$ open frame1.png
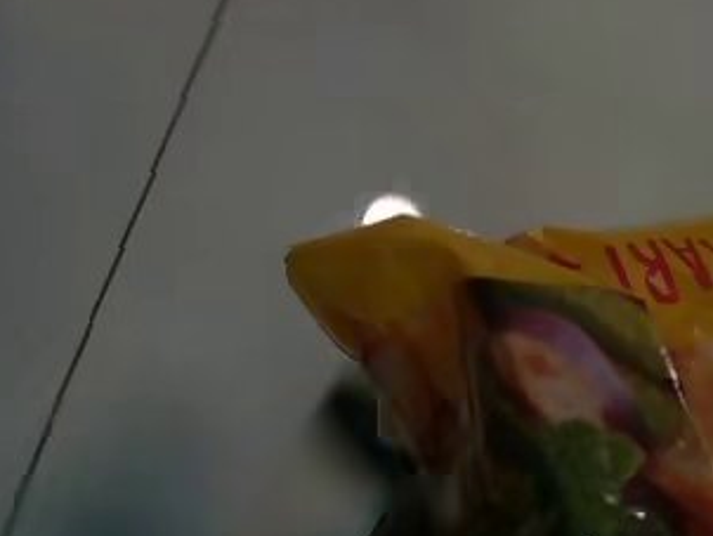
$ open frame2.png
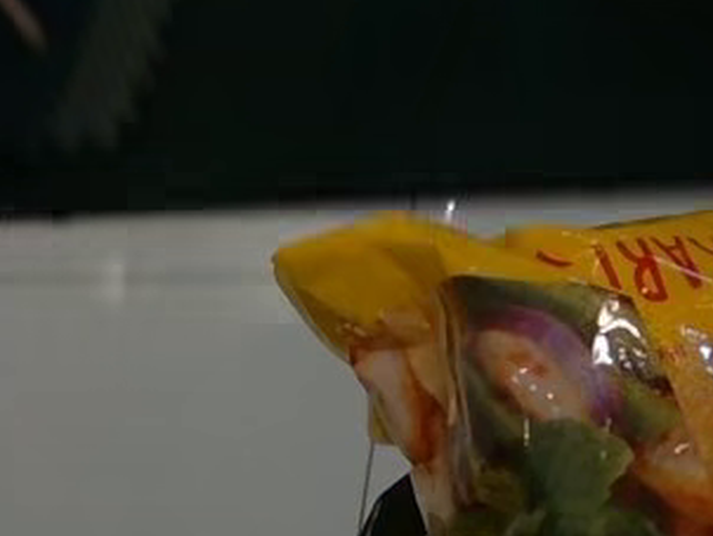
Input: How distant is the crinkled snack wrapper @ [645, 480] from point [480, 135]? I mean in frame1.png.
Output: 86.3 centimetres
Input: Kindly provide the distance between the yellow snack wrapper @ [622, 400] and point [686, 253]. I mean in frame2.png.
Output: 1.5 centimetres
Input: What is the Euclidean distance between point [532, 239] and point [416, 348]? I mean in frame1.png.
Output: 1.3 centimetres
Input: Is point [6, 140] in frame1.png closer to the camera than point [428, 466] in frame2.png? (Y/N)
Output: N
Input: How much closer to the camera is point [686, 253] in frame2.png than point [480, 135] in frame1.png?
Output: 83.4 centimetres
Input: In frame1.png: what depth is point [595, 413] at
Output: 6.2 centimetres
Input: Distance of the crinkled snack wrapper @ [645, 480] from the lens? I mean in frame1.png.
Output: 6.1 centimetres
